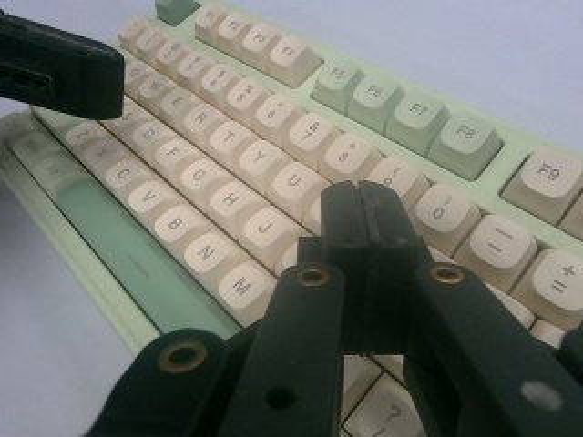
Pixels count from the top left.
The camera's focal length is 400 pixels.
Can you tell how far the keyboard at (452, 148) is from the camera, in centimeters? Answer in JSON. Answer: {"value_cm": 12.4}
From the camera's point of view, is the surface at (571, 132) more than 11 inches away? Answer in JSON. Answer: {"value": false}
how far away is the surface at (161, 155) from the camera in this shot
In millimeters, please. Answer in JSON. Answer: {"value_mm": 163}
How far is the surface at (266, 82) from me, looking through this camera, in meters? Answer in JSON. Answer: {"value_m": 0.176}
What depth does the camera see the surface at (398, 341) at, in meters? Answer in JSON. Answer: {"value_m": 0.078}
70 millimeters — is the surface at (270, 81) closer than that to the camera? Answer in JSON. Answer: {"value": false}
